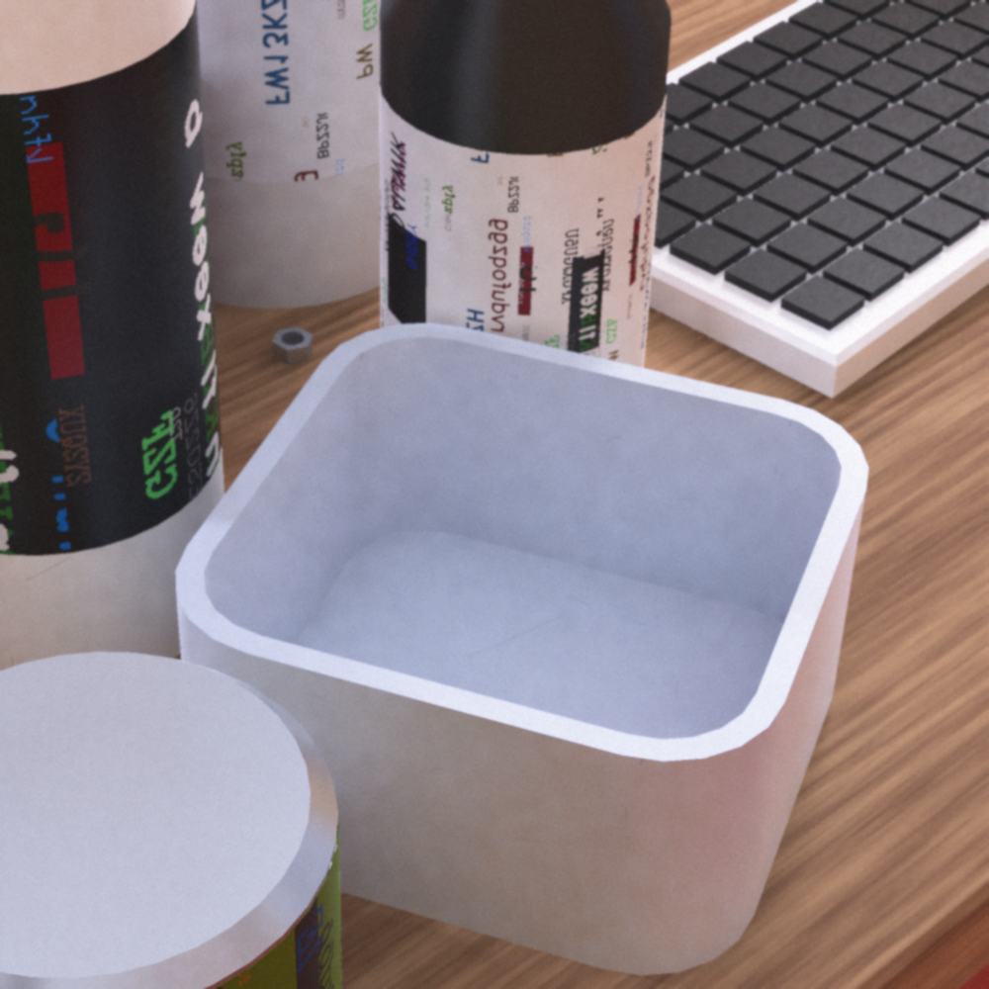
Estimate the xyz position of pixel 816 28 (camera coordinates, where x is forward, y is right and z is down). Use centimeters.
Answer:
(74.5, 10.2, -14.8)

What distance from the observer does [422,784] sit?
0.45 m

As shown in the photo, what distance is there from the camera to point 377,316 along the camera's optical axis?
64.1 centimetres

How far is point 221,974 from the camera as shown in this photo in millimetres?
325

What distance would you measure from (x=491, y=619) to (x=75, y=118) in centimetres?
16.3

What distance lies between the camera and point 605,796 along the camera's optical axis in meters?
0.43

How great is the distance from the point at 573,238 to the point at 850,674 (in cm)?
11.7

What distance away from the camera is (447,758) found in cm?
44.3

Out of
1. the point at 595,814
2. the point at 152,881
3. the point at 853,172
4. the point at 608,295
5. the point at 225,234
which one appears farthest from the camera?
the point at 853,172

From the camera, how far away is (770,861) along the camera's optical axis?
0.48 meters

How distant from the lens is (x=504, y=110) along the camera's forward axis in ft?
1.63

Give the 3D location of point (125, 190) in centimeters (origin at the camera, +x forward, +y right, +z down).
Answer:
(45.2, -7.1, -5.9)

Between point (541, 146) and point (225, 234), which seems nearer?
point (541, 146)

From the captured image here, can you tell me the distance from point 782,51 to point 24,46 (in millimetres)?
361

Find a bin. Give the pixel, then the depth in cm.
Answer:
[549,601], 54.5 cm

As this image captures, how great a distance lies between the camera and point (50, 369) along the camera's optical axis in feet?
1.53

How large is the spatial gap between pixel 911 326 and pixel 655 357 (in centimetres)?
7.0

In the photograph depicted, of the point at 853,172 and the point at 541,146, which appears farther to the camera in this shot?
the point at 853,172
